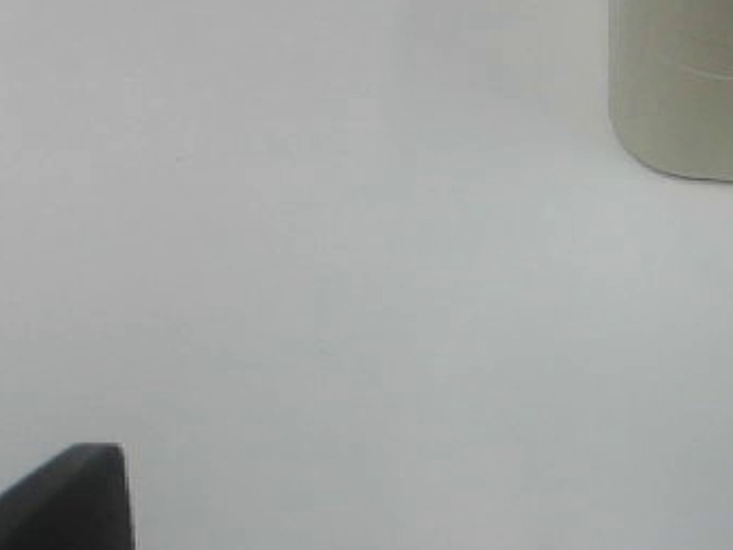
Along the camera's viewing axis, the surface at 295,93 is 44.6 cm out.
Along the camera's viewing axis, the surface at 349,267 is 40.1 cm out.
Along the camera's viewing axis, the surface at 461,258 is 40.0 cm out.
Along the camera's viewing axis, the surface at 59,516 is 10.5 cm out.
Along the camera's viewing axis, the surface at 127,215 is 41.8 cm out.
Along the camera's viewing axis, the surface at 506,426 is 36.3 cm out.
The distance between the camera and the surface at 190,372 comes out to 38.2 cm.
